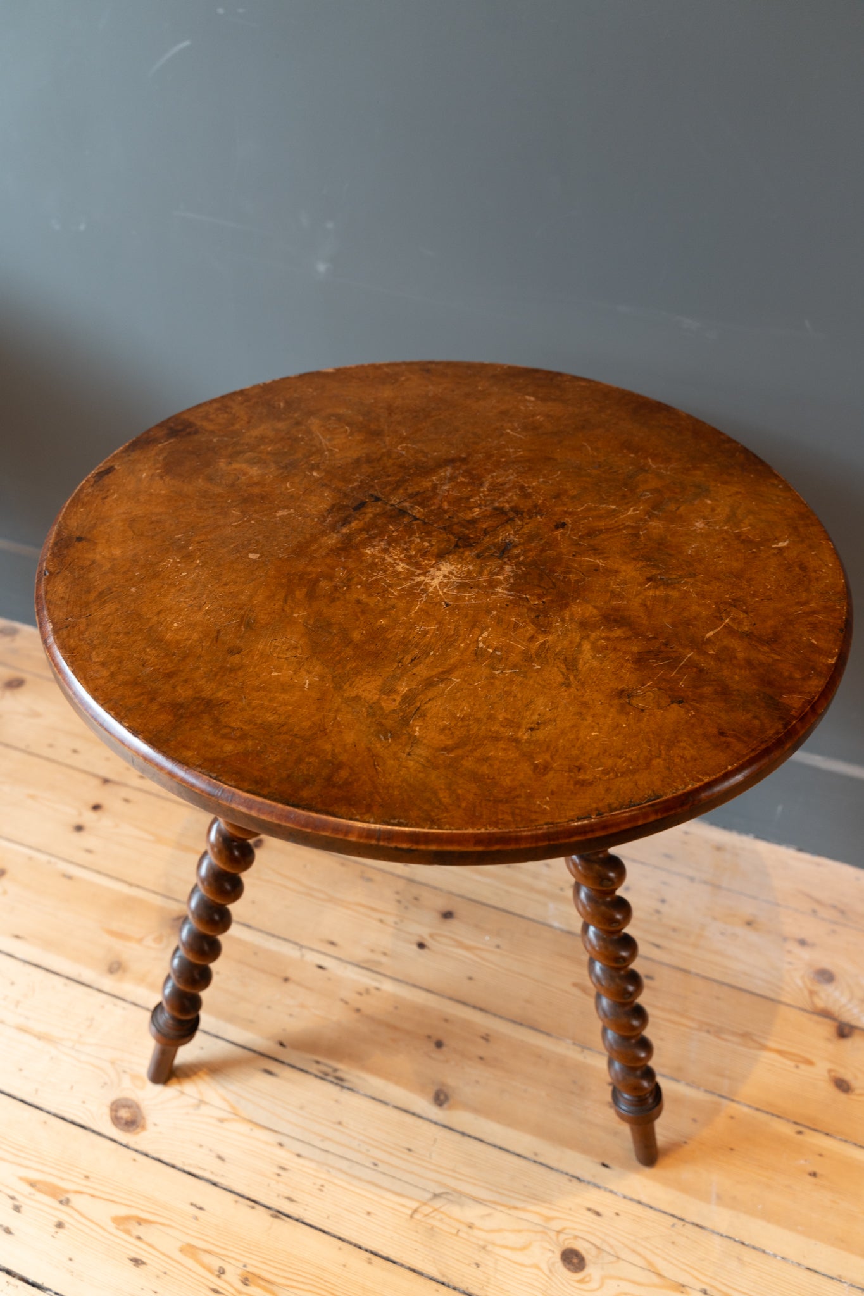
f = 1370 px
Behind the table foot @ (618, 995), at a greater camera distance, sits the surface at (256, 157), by 226 mm.
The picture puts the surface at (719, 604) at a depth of 998 mm.
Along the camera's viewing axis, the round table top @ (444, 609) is 996 mm out.
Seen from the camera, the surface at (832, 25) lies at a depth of 1121 mm.
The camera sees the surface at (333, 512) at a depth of 1090 mm.
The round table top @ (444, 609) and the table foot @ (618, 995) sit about 373 mm from each other.
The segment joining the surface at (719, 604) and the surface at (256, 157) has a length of 695 mm.
